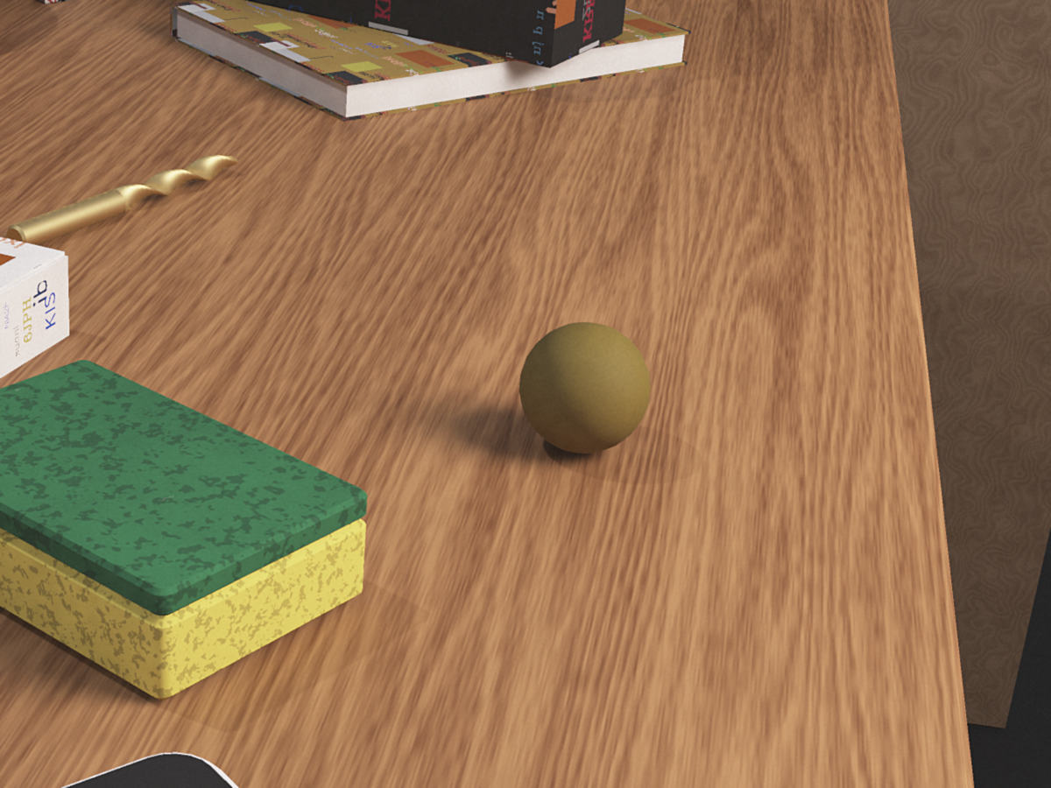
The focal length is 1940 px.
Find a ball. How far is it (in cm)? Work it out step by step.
Location: (584, 387)
Opposite edges: (519, 387), (650, 387)
Span in the image = 650 - 519 = 131 px
Physical span ≈ 3.2 cm
Distance from the camera = focal length * physical span / span in the image = 1940 * 3.2 / 131 = 47.4 cm
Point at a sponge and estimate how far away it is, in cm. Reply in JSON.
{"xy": [162, 529], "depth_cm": 37.9}
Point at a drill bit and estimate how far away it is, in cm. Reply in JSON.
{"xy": [113, 201], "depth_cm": 59.4}
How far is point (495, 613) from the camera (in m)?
0.410
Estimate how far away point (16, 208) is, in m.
0.599
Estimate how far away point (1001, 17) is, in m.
1.680
